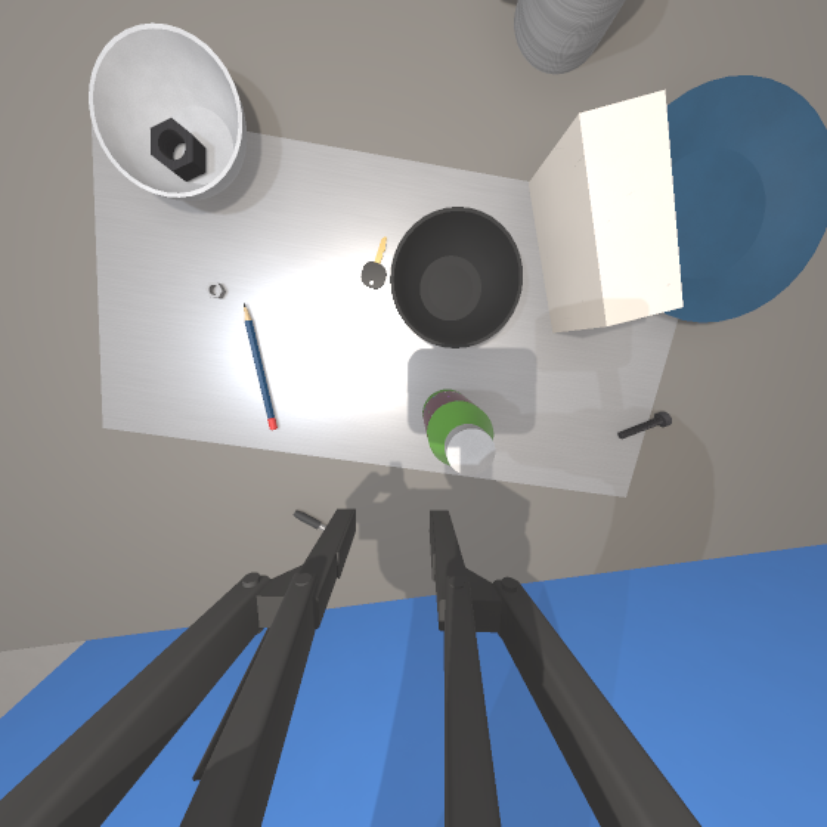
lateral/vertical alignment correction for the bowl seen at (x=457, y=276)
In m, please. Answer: 0.046 meters to the right / 0.138 meters up
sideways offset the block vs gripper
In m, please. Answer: 0.136 meters to the right
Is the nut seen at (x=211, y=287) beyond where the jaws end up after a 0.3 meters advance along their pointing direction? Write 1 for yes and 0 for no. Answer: 0
